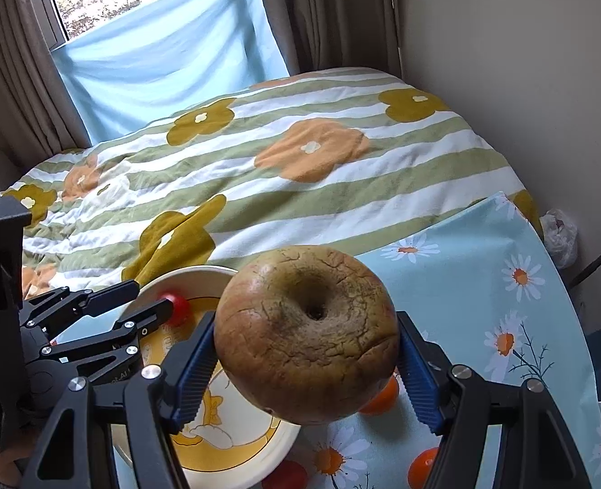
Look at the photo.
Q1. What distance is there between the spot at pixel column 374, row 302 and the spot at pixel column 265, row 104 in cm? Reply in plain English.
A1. Best guess: 90.6 centimeters.

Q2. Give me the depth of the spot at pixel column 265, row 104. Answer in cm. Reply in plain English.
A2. 84.0 centimeters or so.

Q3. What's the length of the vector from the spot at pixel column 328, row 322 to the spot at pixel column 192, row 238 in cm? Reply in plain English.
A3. Roughly 50.4 centimeters.

